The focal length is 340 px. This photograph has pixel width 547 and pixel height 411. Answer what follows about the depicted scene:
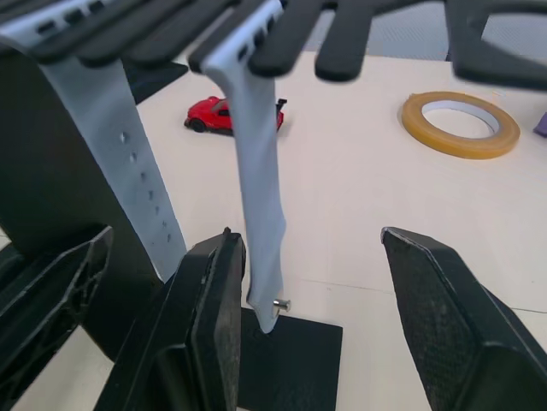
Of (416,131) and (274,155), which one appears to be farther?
(416,131)

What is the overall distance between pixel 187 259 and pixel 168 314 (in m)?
0.01

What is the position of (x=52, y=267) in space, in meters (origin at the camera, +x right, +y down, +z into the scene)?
(-0.051, 0.015, 0.079)

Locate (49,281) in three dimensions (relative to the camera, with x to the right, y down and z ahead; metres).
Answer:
(-0.051, 0.017, 0.077)

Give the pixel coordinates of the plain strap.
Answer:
[261,206]

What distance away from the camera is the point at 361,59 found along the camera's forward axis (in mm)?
62

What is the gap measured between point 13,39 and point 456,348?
10.1 cm

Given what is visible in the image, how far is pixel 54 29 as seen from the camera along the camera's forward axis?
68 millimetres

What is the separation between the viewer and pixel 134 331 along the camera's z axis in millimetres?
60

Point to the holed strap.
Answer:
(129,183)

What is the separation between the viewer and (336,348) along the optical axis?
0.634 feet

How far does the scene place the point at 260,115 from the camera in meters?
0.08

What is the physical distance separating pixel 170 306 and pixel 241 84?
0.04m

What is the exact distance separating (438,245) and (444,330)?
0.78 inches

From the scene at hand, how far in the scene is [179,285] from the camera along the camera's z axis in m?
0.07

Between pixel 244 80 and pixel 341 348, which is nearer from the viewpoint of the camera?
pixel 244 80

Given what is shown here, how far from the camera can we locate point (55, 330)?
75 millimetres

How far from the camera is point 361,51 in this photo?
0.208 feet

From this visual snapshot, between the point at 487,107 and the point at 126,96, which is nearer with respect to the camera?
the point at 126,96
